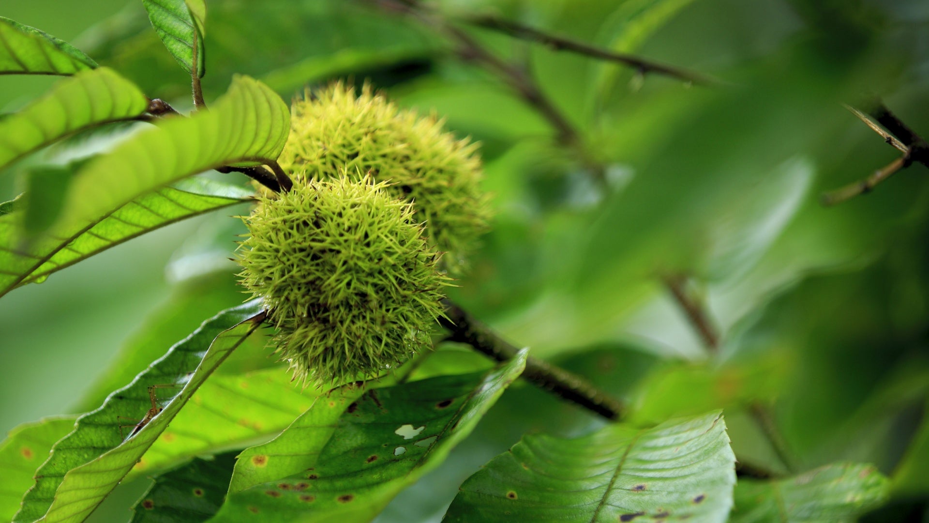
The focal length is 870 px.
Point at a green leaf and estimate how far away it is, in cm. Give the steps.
Location: (364, 450)
Opposite edges: (211, 519), (523, 366)
Size in the image = √((523 - 211)² + (519 - 366)²) = 347 px
True size ≈ 8.3 cm
Distance = focal length · true size / size in the image = 870 · 8.3 / 347 = 20.8 cm
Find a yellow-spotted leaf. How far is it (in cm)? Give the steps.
Location: (607, 476)
Opposite edges: (454, 499), (733, 463)
Size in the image = √((733 - 454)² + (499 - 463)²) = 281 px
True size ≈ 6.6 cm
Distance = focal length · true size / size in the image = 870 · 6.6 / 281 = 20.4 cm
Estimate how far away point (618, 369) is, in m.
0.33
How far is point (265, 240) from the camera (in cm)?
20.6
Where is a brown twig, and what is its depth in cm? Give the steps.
Location: (585, 48)
Opposite edges: (463, 19), (719, 84)
Size in the image = √((719 - 463)² + (84 - 19)²) = 264 px
True size ≈ 9.1 cm
Distance = focal length · true size / size in the image = 870 · 9.1 / 264 = 30.0 cm
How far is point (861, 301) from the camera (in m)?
0.31
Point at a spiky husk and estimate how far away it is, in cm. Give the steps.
Location: (393, 160)
Opposite edges: (294, 102), (487, 216)
Size in the image = √((487 - 294)² + (216 - 102)²) = 224 px
True size ≈ 6.2 cm
Distance = focal length · true size / size in the image = 870 · 6.2 / 224 = 24.1 cm
